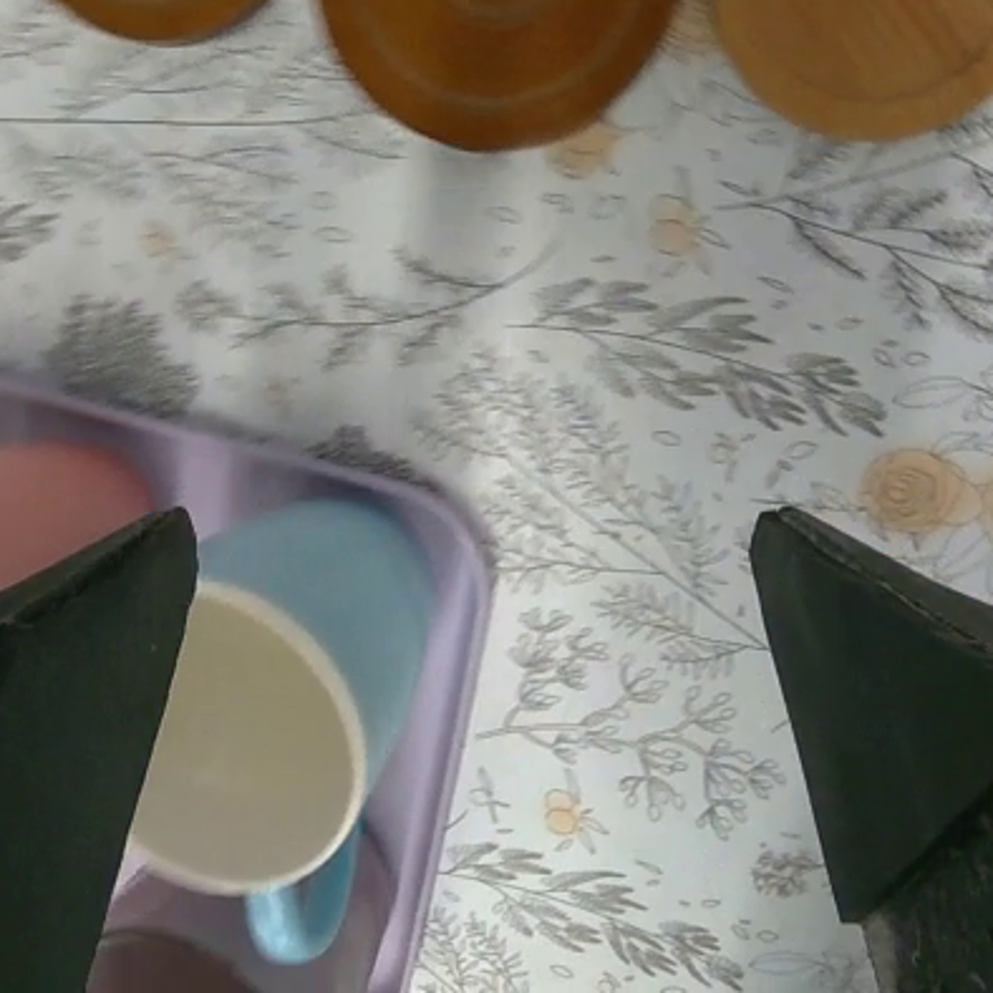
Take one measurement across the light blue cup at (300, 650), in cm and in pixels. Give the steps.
Actual size ≈ 11.6 cm
Edge pixels: (242, 893), (337, 499)
Size in the image = √((337 − 242)² + (893 − 499)²) = 405 px
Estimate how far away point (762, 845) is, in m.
0.327
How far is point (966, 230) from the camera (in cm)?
27.4
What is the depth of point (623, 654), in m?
0.323
